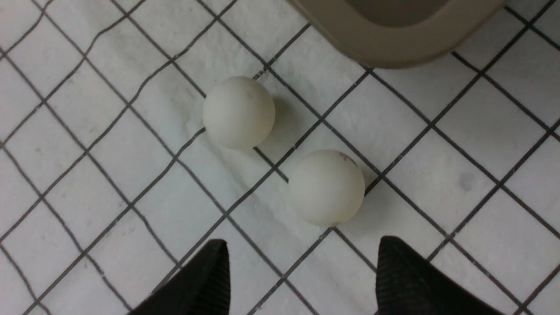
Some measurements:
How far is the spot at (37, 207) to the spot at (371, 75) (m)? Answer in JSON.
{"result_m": 0.227}
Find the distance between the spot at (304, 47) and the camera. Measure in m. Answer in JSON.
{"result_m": 0.249}
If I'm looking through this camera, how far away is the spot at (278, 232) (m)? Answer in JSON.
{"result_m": 0.234}
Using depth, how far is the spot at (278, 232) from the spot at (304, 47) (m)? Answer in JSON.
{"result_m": 0.115}
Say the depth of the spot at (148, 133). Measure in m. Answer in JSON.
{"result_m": 0.251}
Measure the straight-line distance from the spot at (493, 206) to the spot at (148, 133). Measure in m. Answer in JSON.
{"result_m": 0.209}
